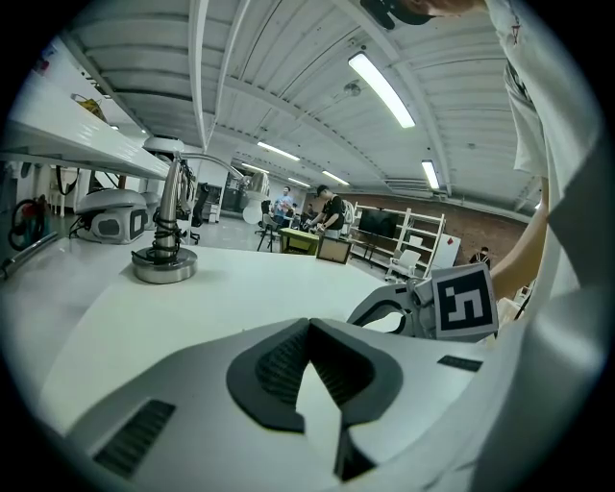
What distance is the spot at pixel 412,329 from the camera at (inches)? 6
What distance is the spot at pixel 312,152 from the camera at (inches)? 150
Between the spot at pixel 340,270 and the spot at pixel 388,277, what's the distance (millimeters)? 3414
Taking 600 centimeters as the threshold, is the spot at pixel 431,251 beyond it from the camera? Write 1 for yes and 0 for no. 0
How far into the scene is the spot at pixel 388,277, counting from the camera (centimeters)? 331
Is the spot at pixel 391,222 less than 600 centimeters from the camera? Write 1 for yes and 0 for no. 1
